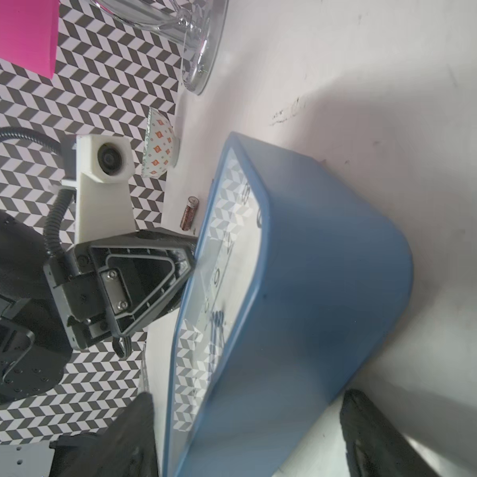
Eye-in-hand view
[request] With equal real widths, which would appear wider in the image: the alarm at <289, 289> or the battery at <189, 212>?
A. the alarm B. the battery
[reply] A.
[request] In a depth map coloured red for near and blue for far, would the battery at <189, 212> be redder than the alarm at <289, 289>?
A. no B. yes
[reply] A.
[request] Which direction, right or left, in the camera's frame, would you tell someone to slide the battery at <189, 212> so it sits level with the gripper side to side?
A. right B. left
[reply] A.
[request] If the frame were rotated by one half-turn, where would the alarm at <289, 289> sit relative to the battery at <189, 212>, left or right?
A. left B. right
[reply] A.
